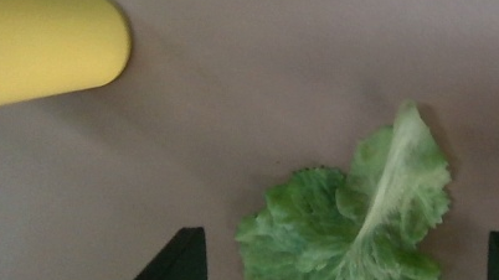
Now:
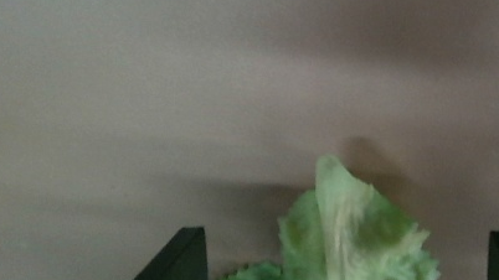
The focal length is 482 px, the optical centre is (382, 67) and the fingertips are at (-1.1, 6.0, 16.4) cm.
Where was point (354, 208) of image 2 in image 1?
[413, 138]
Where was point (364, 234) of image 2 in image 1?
[413, 157]
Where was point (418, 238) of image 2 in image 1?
[444, 176]
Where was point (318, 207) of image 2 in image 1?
[391, 133]
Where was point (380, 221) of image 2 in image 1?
[425, 154]
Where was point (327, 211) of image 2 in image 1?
[396, 135]
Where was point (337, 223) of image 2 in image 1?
[399, 144]
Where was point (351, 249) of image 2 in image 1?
[402, 164]
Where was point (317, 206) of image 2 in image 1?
[390, 133]
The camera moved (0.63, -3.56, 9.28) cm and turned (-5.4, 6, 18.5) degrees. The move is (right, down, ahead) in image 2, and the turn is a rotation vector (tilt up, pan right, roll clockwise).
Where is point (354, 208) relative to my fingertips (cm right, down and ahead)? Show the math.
Same point in image 1: (413, 138)
Lens distortion: small
Without the rotation = (413, 138) rotated by (5.4, -6, -18.5) degrees = (377, 87)
Shift in y = 87 - 208 = -121 px
Pixels from centre = 87 - 67 = 20 px
Depth = (focal length * move down - pixels from centre * move ahead) / shift = (482 * (-3.56) - 20 * 9.28) / (-121) = (-1715.92 - 185.6) / (-121) = -1901.52 / (-121) = 15.7 cm
Right of the camera = (x - centre x) * depth / focal length = (354 - 382) * 15.7 / 482 = -0.9 cm
Down from the camera = (y - centre y) * depth / focal length = (208 - 67) * 15.7 / 482 = 4.6 cm
From the fingertips = (right, down, depth) - fingertips = (-0.9, 4.6, 15.7) - (-1.1, 6.0, 16.4) = (0.2, -1.4, -0.7) cm
Would closing now pinch that exact spot? maybe
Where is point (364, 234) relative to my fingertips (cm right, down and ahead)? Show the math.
Same point in image 1: (413, 157)
Lens distortion: small
Without the rotation = (413, 157) rotated by (5.4, -6, -18.5) degrees = (383, 105)
Shift in y = 105 - 234 = -129 px
Pixels from centre = 105 - 67 = 38 px
Depth = (focal length * move down - pixels from centre * move ahead) / shift = (482 * (-3.56) - 38 * 9.28) / (-129) = (-1715.92 - 352.64) / (-129) = -2068.56 / (-129) = 16.0 cm
Right of the camera = (x - centre x) * depth / focal length = (364 - 382) * 16.0 / 482 = -0.6 cm
Down from the camera = (y - centre y) * depth / focal length = (234 - 67) * 16.0 / 482 = 5.5 cm
From the fingertips = (right, down, depth) - fingertips = (-0.6, 5.5, 16.0) - (-1.1, 6.0, 16.4) = (0.5, -0.5, -0.4) cm
Would closing now pinch that exact spot? yes
